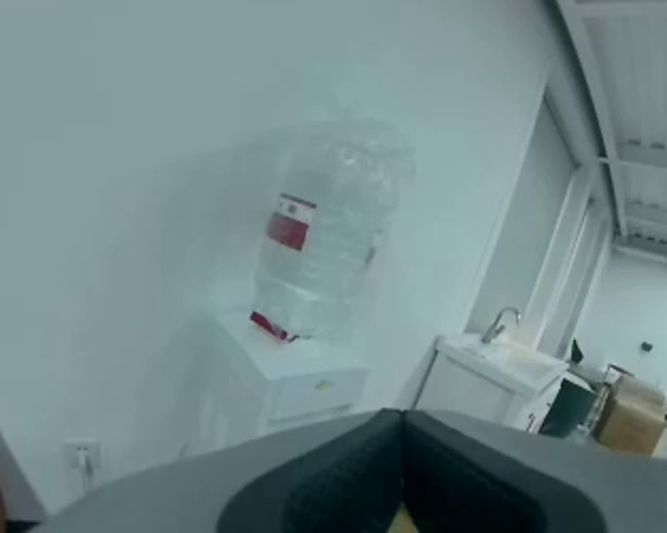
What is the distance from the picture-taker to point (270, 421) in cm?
62.3

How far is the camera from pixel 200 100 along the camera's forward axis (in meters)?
0.653

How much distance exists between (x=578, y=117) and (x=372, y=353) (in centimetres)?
252.3

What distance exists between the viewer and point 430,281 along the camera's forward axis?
1.314 m

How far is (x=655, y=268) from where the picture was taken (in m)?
3.930

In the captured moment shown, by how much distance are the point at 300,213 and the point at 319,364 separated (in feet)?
1.060

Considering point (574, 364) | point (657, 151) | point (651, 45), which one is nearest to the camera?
point (651, 45)

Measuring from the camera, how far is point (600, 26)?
134.7cm

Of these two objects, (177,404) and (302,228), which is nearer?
(302,228)

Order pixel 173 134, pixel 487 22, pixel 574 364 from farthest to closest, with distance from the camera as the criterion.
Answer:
pixel 574 364, pixel 487 22, pixel 173 134

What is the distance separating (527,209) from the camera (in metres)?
2.157

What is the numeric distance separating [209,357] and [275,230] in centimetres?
36.6

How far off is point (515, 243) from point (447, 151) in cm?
139.1

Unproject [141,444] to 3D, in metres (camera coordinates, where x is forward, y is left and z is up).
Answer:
(0.792, 0.544, -0.484)

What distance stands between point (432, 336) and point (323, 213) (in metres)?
1.046

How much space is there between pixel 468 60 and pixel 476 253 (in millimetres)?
911

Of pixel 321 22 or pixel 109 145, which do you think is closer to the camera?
pixel 109 145

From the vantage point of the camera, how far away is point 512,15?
115.7 cm

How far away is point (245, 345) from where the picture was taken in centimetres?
67.4

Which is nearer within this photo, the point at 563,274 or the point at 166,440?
the point at 166,440

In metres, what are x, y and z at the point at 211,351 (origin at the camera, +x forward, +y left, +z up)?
(0.781, 0.304, -0.207)

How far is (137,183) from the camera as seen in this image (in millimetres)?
639

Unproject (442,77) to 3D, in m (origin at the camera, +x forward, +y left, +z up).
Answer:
(1.020, -0.378, 0.700)
